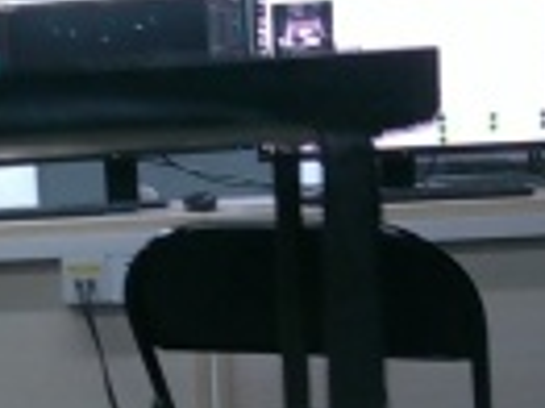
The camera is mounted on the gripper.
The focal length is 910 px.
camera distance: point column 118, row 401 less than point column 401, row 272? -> no
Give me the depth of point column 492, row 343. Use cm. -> approx. 163 centimeters
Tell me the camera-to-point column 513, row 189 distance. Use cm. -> approx. 180 centimeters
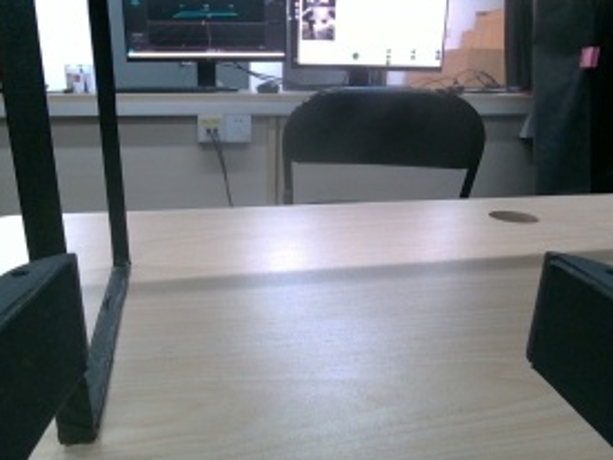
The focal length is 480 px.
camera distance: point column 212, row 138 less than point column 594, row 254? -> no
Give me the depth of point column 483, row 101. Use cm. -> approx. 170 centimeters
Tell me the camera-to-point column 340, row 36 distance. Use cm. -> approx. 186 centimeters
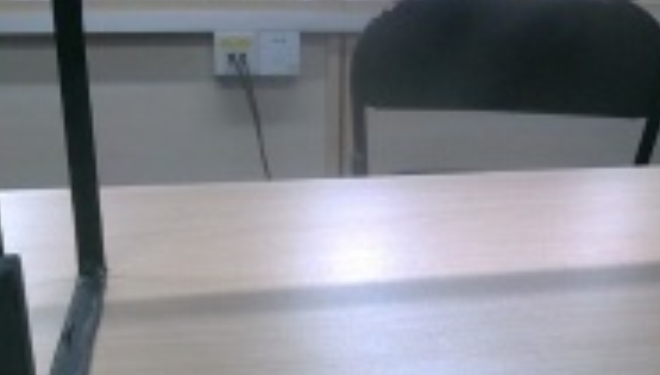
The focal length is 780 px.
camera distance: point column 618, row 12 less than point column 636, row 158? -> yes
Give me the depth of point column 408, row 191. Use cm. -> approx. 54 centimeters
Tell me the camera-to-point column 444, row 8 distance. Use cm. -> approx. 105 centimeters
